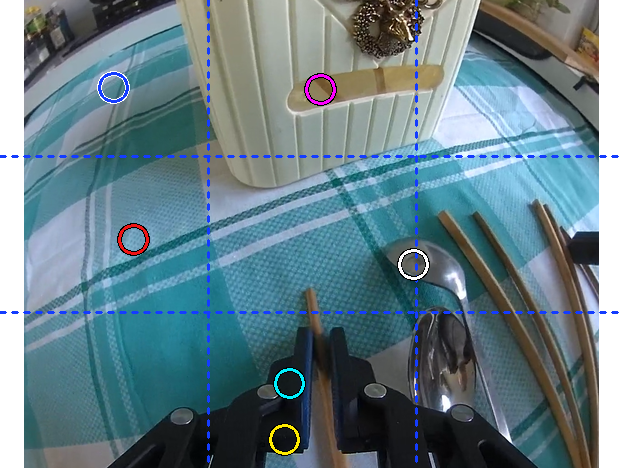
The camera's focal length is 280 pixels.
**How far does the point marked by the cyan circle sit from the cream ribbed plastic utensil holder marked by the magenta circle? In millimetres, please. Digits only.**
123

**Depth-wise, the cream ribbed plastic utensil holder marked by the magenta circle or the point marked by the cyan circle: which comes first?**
point marked by the cyan circle

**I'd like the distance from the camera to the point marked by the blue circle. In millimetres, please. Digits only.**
275

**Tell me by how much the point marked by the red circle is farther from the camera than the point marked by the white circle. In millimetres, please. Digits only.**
27

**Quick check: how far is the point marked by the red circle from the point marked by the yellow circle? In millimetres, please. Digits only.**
147

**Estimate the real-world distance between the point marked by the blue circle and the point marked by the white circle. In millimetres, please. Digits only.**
415

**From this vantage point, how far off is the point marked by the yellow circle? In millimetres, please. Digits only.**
61

